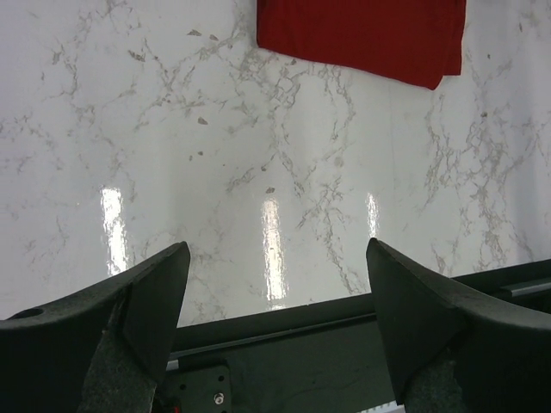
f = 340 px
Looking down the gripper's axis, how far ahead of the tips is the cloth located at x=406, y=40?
The gripper's remaining advance to be level with the cloth located at x=406, y=40 is 33.9 cm.
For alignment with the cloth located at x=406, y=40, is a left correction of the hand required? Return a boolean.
false
